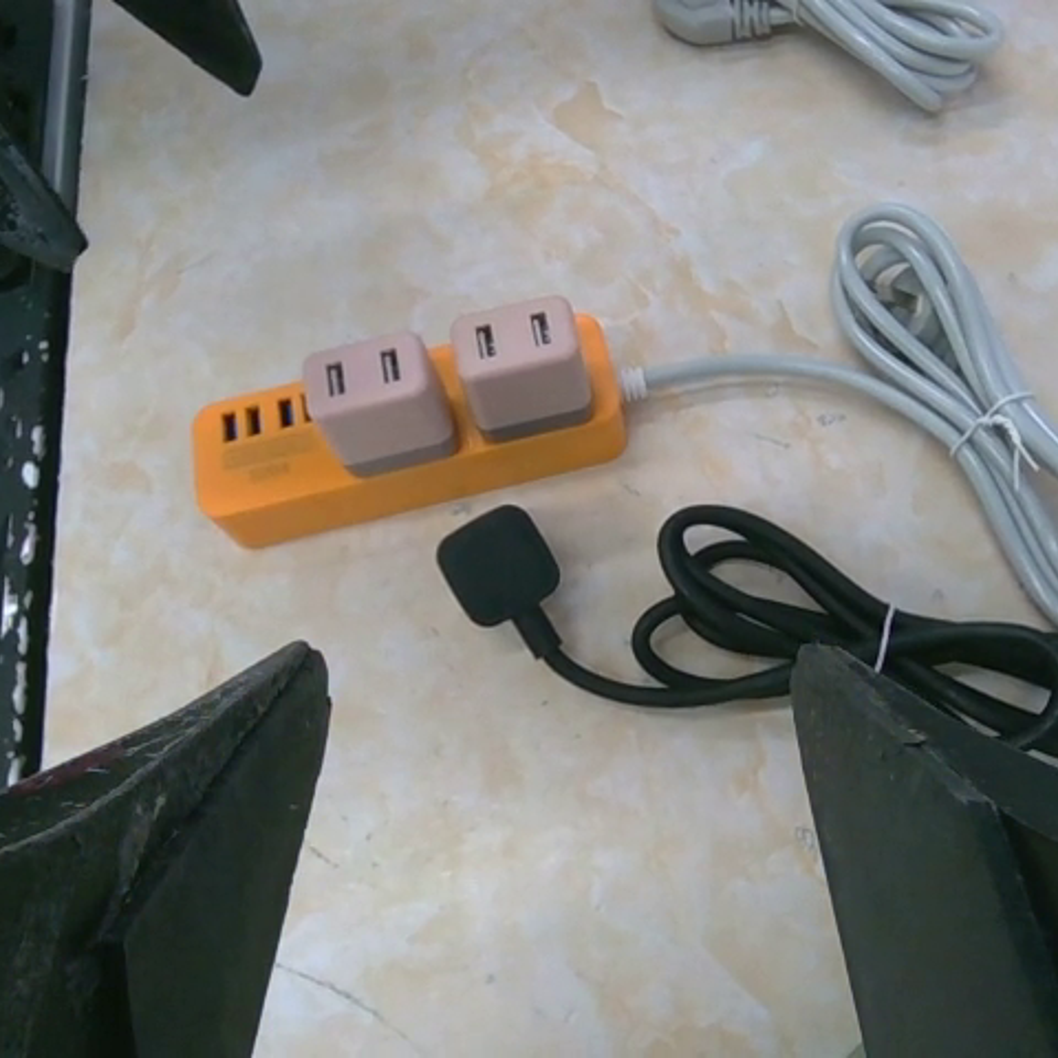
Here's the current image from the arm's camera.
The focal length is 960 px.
1. Which half of the photo, right or left, would you crop off to keep the orange power strip?
right
2. If the orange power strip had to be moved to sit on the centre marker, should it go right or left?
right
